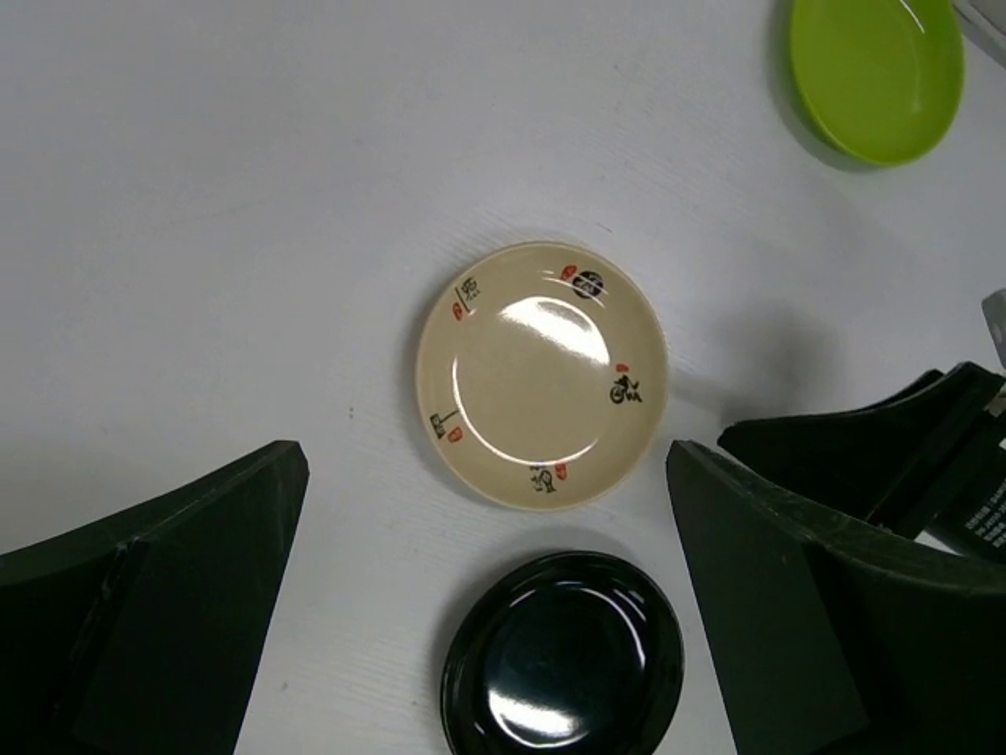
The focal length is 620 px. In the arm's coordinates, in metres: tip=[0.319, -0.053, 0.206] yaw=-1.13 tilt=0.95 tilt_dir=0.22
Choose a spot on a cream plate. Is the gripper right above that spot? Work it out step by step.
Cream plate: at (543, 362)
Spot straight below the gripper: (389, 425)
Offset right in the picture ≈ 0.087 m
Offset up in the picture ≈ 0.035 m
Picture right, in the arm's axes = (cos(yaw), sin(yaw)) = (cos(-1.13), sin(-1.13)) = (0.427, -0.904)
Picture up, in the arm's axes = (-sin(yaw), cos(yaw)) = (0.904, 0.427)
Move = offset right × picture right + offset up × picture up = 0.087 × (0.427, -0.904) + 0.035 × (0.904, 0.427) = (0.069, -0.064) m
Goal = tip + move = (0.319, -0.053) + (0.069, -0.064) = (0.388, -0.117) m
Length of the move = √(0.069² + (-0.064)²) = 0.094 m
Lined up (within 0.02 m)? 0.094 ≥ 0.02, so no
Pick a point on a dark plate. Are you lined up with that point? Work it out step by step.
Dark plate: at (563, 661)
Spot straight below the gripper: (389, 425)
Offset right in the picture ≈ 0.098 m
Offset up in the picture ≈ -0.138 m
Picture right, in the arm's axes = (cos(yaw), sin(yaw)) = (cos(-1.13), sin(-1.13)) = (0.427, -0.904)
Picture up, in the arm's axes = (-sin(yaw), cos(yaw)) = (0.904, 0.427)
Move = offset right × picture right + offset up × picture up = 0.098 × (0.427, -0.904) + (-0.138) × (0.904, 0.427) = (-0.083, -0.148) m
Goal = tip + move = (0.319, -0.053) + (-0.083, -0.148) = (0.236, -0.201) m
Length of the move = √((-0.083)² + (-0.148)²) = 0.170 m
Lined up (within 0.02 m)? 0.170 ≥ 0.02, so no
